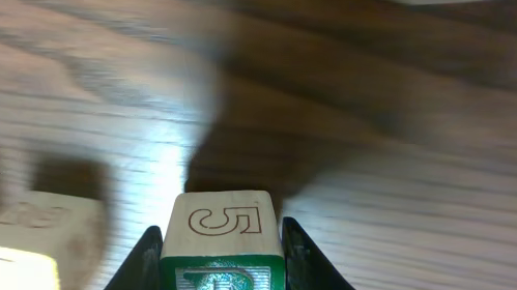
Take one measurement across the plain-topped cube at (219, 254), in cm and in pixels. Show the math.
Physical size ≈ 2.7 cm
Opposite edges: (162, 254), (282, 254)
Apparent size = 282 − 162 = 120 px
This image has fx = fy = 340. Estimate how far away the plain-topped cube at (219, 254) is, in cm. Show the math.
Depth = focal length × physical size / apparent size = 340 × 2.7 / 120 = 7.7 cm
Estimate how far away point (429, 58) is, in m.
0.09
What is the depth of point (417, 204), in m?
0.10
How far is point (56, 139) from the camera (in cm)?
11.5
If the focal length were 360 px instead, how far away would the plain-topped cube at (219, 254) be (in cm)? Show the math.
Depth = focal length × physical size / apparent size = 360 × 2.7 / 120 = 8.1 cm
